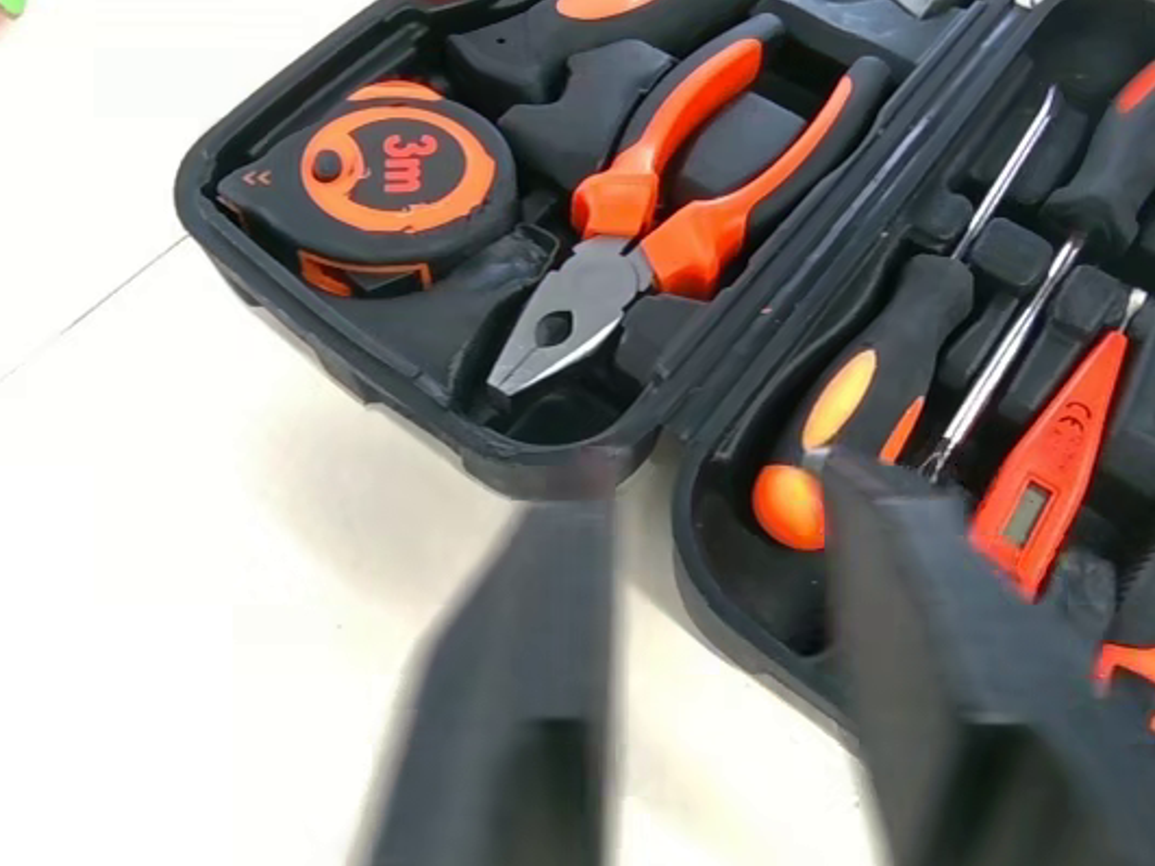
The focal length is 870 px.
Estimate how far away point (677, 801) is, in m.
0.161
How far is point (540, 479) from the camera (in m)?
0.168
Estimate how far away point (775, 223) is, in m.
0.210
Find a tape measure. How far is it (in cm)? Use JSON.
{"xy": [381, 192], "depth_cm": 19.8}
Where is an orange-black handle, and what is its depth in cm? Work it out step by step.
Location: (1029, 508)
Endpoints: (1023, 438), (1093, 473)
Apparent size = √((1093 - 1023)² + (473 - 438)²) = 78 px
Real size ≈ 1.6 cm
Depth = focal length · real size / apparent size = 870 · 1.6 / 78 = 17.8 cm
